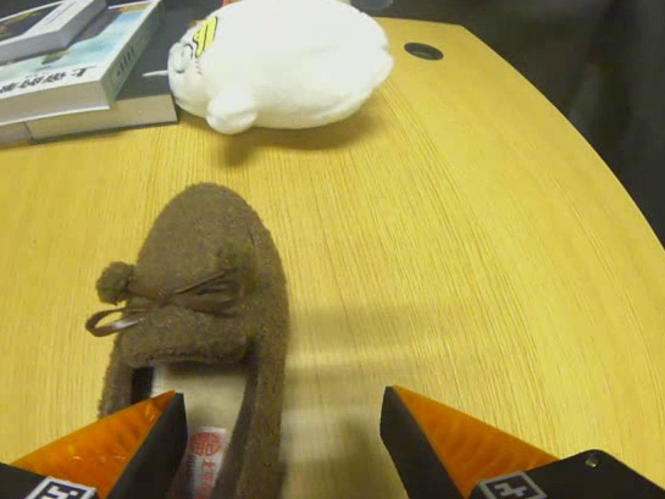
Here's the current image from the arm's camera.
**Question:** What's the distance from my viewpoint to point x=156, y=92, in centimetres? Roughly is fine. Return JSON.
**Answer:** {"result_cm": 31}

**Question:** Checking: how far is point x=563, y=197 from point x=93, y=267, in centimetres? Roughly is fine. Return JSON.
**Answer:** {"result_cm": 39}

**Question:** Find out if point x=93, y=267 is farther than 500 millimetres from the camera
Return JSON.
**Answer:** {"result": false}

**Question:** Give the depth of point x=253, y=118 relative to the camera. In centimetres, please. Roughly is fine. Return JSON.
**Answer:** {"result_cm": 29}

